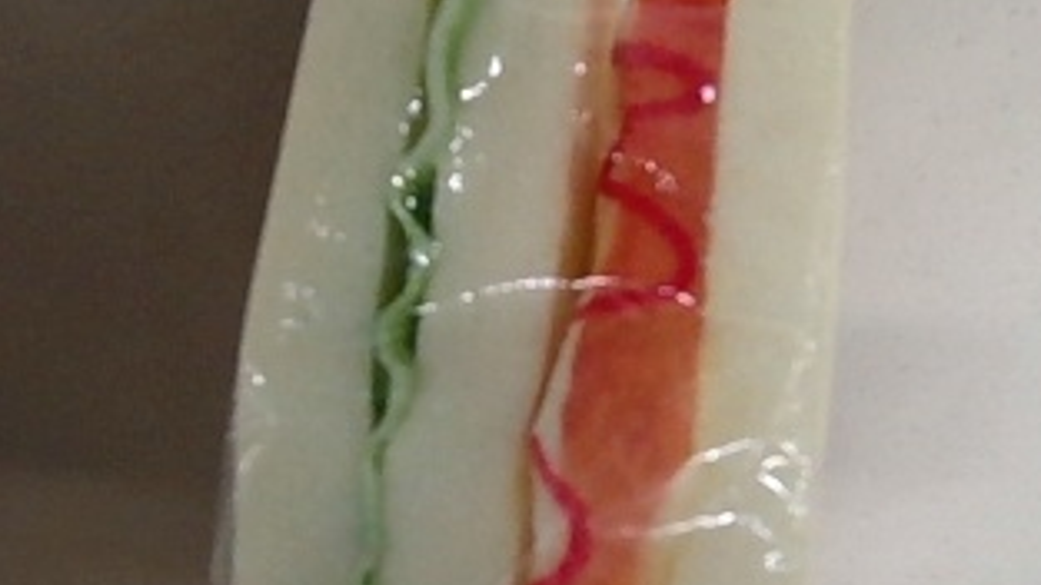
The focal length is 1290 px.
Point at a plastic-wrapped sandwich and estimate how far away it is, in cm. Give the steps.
Pixel: (543, 310)
Endpoints: (233, 471), (806, 520)
Apparent span = sqrt((806 - 233)^2 + (520 - 471)^2) = 575 px
Physical span ≈ 5.0 cm
Depth = focal length * physical span / apparent span = 1290 * 5.0 / 575 = 11.2 cm
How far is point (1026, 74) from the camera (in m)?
0.185
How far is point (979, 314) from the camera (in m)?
0.209
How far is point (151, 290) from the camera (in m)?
0.218
